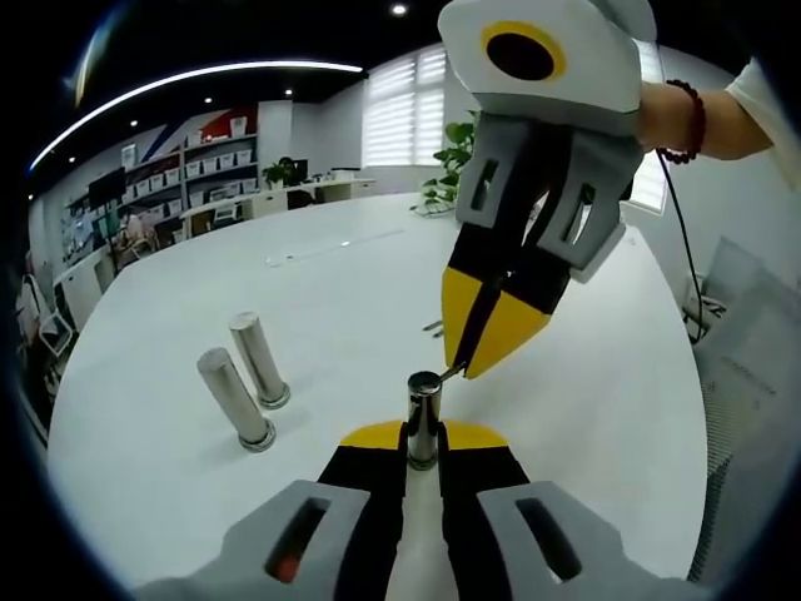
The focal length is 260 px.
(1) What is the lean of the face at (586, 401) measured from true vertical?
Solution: 90 degrees
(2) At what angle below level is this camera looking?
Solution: 29 degrees
